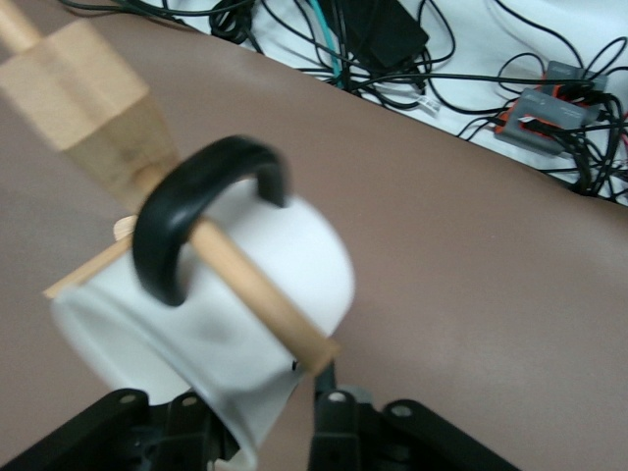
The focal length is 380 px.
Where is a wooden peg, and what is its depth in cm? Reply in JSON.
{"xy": [260, 299], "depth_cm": 10.3}
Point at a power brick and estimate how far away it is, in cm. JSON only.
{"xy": [410, 55], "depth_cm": 50.5}
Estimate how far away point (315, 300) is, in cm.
14.1
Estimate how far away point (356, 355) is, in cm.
42.9
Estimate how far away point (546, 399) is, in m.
0.460
